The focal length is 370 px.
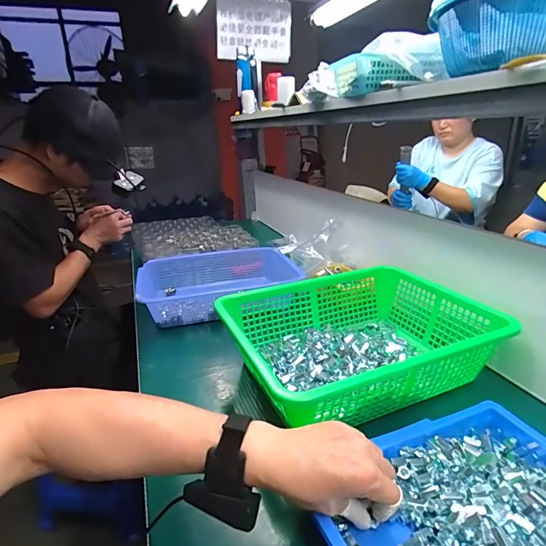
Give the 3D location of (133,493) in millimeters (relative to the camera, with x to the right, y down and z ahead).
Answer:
(-432, 681, 1147)

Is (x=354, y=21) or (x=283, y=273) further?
(x=354, y=21)

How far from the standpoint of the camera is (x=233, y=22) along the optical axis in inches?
53.91

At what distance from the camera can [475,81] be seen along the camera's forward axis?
1.574 feet

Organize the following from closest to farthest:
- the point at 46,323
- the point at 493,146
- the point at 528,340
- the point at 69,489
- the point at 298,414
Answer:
the point at 298,414
the point at 528,340
the point at 46,323
the point at 69,489
the point at 493,146

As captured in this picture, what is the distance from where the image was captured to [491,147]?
1455 mm

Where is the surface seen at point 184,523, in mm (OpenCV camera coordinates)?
(-92, 262, 388)

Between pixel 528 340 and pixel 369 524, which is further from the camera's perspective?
pixel 528 340

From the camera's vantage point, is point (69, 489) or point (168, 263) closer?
point (168, 263)

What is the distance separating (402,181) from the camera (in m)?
1.42

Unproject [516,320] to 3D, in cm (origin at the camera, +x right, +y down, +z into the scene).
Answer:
(36.5, 7.1, 55.6)

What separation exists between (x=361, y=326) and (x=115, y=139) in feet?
2.43

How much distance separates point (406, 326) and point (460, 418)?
27.3cm

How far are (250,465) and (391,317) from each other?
0.51 m

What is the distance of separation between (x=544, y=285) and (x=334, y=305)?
0.34 metres

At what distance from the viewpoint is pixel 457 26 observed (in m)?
0.55

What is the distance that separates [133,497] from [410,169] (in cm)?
145.2

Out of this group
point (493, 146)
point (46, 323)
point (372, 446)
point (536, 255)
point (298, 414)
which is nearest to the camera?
point (372, 446)

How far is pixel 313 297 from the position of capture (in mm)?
717

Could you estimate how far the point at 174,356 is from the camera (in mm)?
690

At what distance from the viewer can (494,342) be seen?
523 millimetres

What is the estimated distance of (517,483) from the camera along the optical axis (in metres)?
0.39

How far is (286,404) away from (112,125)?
32.14 inches
